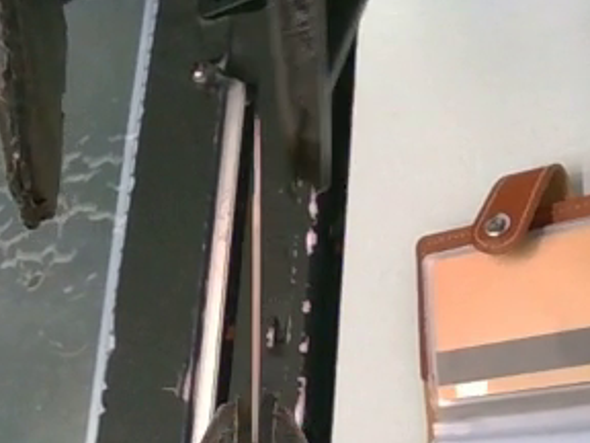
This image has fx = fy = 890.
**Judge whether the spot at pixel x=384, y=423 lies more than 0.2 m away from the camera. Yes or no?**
Yes.

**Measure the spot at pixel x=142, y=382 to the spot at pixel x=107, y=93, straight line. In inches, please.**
Around 7.2 in.

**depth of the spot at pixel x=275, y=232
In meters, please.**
Around 0.406 m.

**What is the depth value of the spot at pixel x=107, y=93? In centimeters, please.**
Around 51.7 cm.

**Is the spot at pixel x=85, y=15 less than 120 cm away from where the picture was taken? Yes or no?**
Yes.

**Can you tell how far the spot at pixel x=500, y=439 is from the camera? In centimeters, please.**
Around 30.2 cm.

